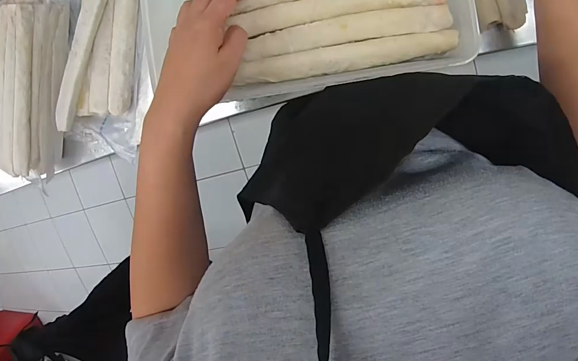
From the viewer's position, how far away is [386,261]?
0.152m

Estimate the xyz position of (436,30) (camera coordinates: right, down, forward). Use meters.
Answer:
(0.128, -0.132, 0.278)

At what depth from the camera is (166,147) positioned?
25.5 centimetres

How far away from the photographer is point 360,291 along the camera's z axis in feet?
0.489

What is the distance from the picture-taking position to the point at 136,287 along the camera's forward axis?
29.2 cm

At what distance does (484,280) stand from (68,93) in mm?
457

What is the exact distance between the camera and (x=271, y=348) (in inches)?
5.82

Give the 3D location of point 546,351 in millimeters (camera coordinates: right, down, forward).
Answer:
(102, 75, 109)

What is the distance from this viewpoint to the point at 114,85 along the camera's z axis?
0.389 m

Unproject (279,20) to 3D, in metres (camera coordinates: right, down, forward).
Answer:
(-0.012, -0.143, 0.302)

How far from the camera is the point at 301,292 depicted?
15.6cm

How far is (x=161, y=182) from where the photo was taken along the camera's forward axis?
260 mm

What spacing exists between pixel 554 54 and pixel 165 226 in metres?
0.348

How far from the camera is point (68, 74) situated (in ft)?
1.217

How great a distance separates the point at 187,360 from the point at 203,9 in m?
0.248
